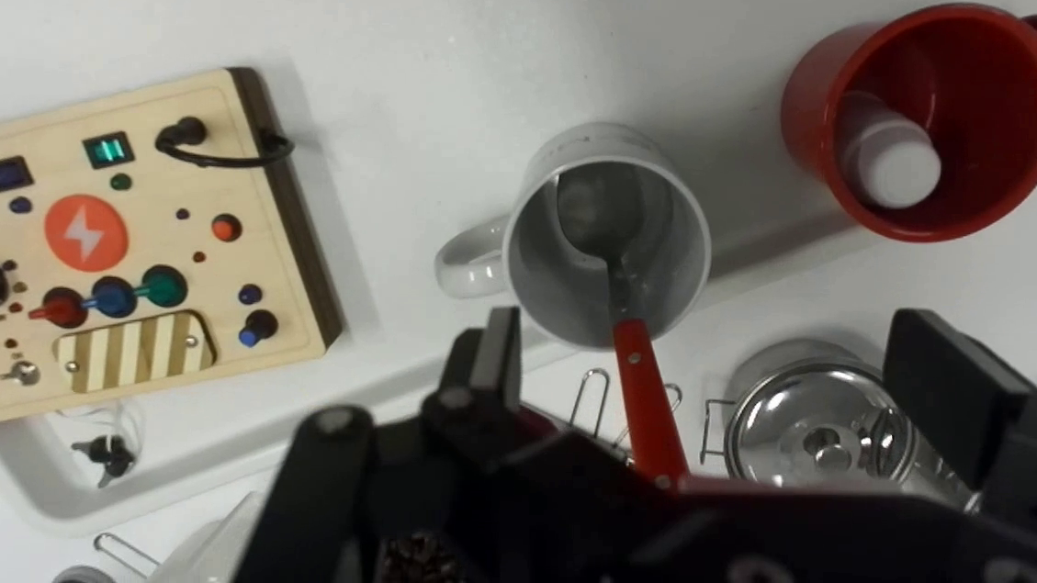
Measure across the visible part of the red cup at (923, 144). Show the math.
Actual size ≈ 8.8 cm
Opposite edges: (920, 9), (926, 242)
Apparent size = √((926 − 920)² + (242 − 9)²) = 233 px
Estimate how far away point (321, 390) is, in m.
0.390
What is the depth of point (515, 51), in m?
0.334
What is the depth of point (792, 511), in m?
0.093
